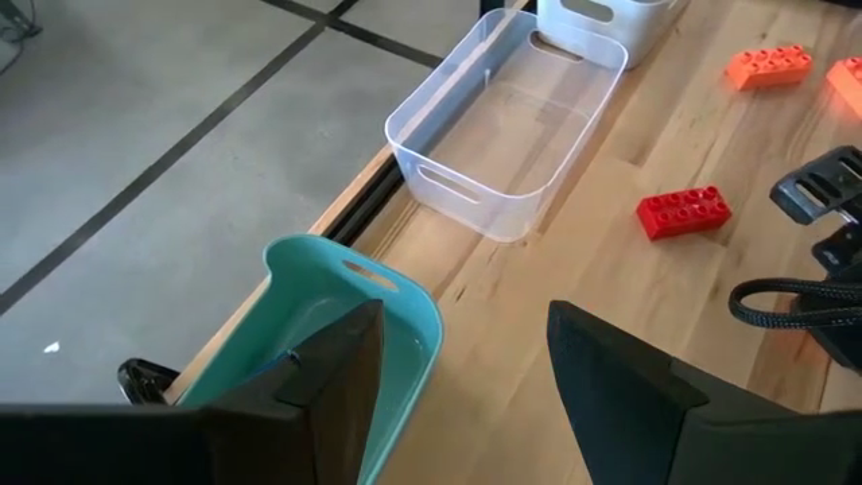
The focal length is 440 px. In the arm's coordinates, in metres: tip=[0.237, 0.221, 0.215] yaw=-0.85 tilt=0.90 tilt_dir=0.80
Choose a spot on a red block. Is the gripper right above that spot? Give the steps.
Red block: pixel (690, 210)
Spot straight below the gripper: (482, 442)
Offset right in the picture ≈ 0.183 m
Offset up in the picture ≈ 0.173 m
Picture right, in the arm's axes = (cos(yaw), sin(yaw)) = (cos(-0.85), sin(-0.85)) = (0.660, -0.751)
Picture up, in the arm's axes = (-sin(yaw), cos(yaw)) = (0.751, 0.660)
Move = offset right × picture right + offset up × picture up = 0.183 × (0.660, -0.751) + 0.173 × (0.751, 0.660) = (0.251, -0.023) m
Target = tip + move = (0.237, 0.221) + (0.251, -0.023) = (0.488, 0.198) m
Length of the move = √(0.251² + (-0.023)²) = 0.252 m
Lined up (within 0.02 m)? 0.252 ≥ 0.02, so no
